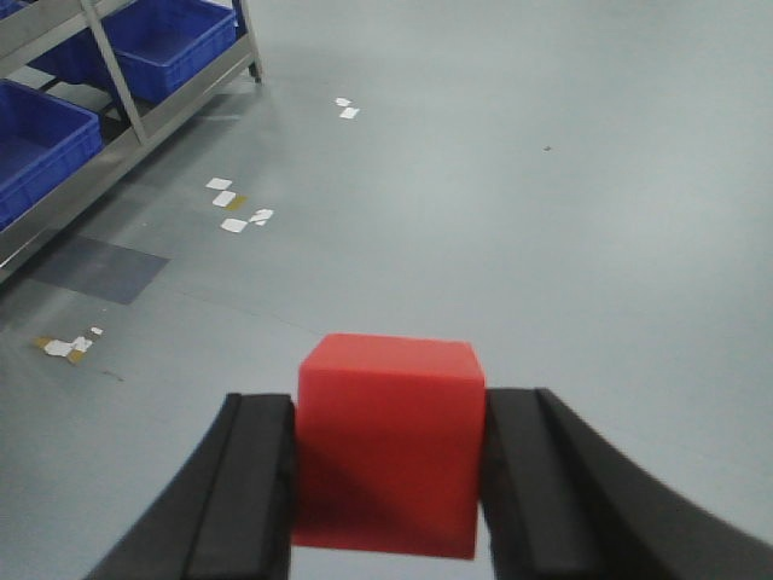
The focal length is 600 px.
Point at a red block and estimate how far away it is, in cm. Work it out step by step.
Pixel: (389, 440)
Endpoints: (296, 438), (479, 451)
Apparent span = sqrt((479 - 296)^2 + (451 - 438)^2) = 183 px
Physical span ≈ 4.1 cm
Distance from the camera = focal length * physical span / apparent span = 600 * 4.1 / 183 = 13.4 cm
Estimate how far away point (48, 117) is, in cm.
163.8
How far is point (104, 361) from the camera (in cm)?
134.6
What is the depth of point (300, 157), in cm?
183.7
